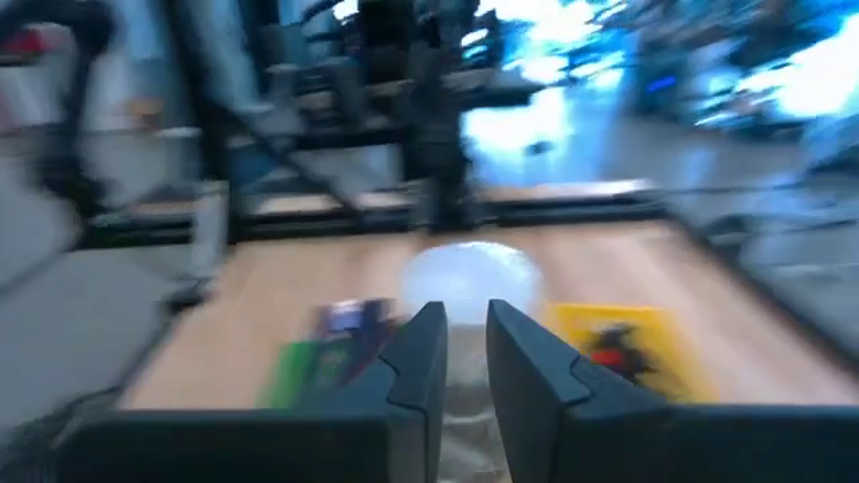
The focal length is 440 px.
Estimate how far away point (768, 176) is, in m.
2.91
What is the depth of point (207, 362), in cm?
47.5
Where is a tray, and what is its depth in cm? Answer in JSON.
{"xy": [662, 334], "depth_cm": 41.9}
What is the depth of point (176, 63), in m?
0.58
